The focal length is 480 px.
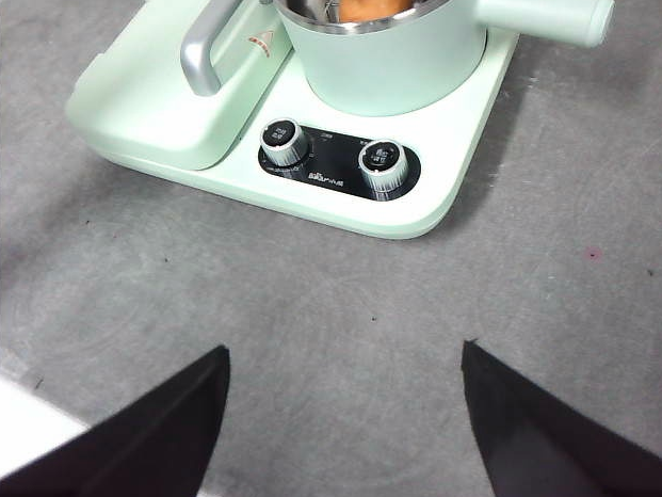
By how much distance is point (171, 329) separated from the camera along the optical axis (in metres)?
0.399

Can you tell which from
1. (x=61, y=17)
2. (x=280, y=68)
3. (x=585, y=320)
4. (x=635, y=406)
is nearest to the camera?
(x=635, y=406)

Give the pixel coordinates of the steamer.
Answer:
[398, 53]

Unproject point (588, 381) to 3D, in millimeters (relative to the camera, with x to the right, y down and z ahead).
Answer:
(164, 84, 303)

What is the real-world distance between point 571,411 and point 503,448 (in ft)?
0.054

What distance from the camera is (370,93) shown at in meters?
0.355

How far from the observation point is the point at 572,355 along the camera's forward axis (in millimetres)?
313

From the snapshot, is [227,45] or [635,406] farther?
[227,45]

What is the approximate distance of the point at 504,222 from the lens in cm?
36.8

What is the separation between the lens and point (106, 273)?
44.2 cm

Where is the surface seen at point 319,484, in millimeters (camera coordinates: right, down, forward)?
(-8, 154, 316)

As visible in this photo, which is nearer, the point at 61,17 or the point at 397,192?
the point at 397,192

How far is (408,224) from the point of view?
0.329 metres

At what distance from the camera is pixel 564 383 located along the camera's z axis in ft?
1.006

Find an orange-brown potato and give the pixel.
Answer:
[374, 4]

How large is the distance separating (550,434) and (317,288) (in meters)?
0.308

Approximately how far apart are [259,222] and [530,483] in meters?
0.361

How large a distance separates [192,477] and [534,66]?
44.4 cm

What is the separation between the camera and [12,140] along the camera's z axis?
56.9 centimetres
